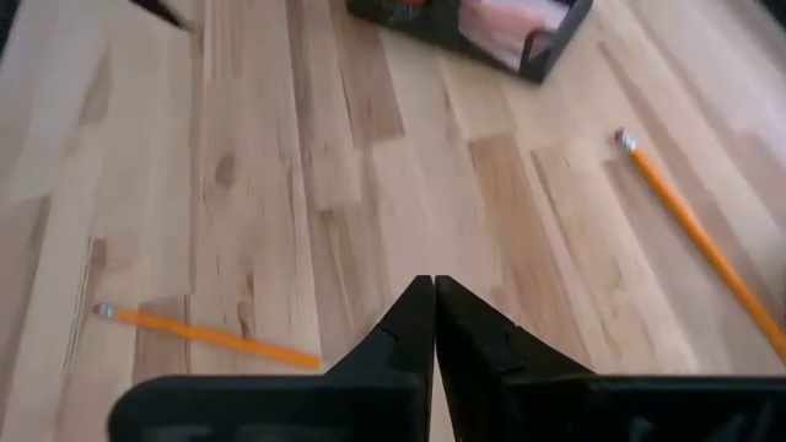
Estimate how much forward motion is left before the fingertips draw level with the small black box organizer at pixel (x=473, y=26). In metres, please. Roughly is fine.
Approx. 0.28 metres.
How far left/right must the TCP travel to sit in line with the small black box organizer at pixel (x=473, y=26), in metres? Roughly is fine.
0.05 metres to the right, more or less.
